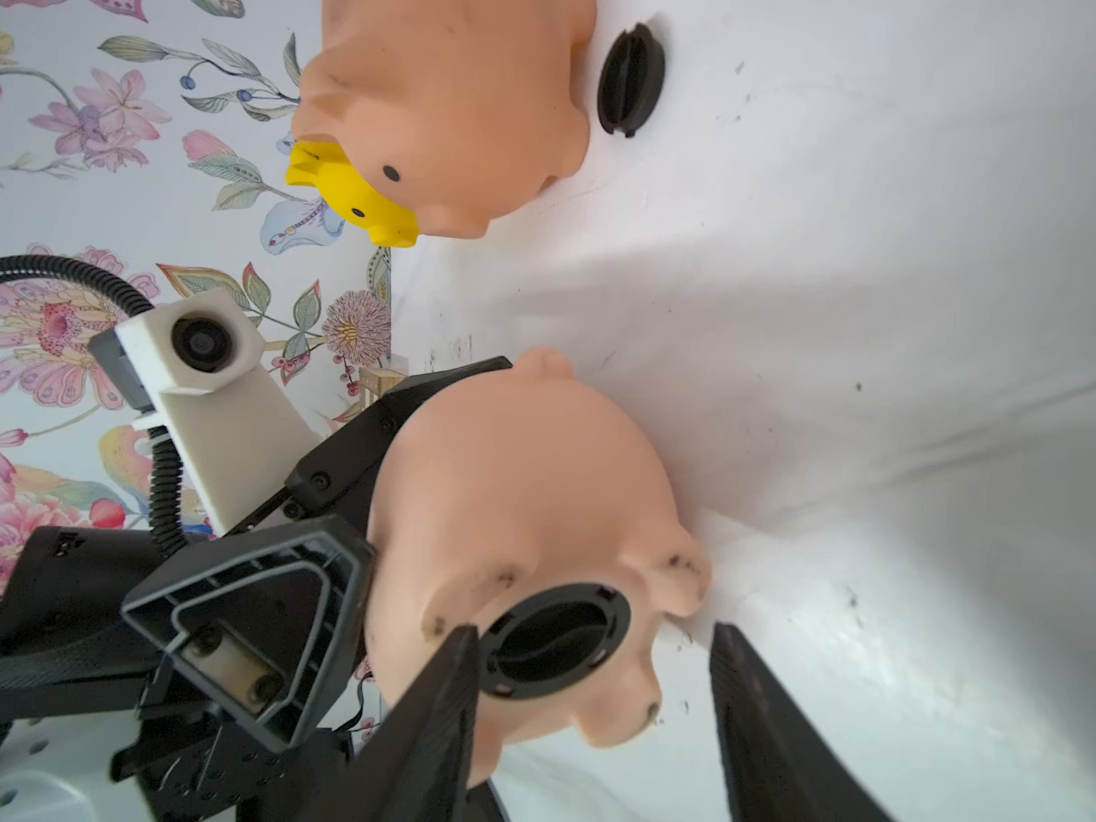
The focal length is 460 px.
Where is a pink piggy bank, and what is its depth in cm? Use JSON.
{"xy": [531, 538], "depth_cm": 10.4}
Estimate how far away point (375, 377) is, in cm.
49.4
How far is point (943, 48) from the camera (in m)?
0.099
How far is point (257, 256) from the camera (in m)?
0.538
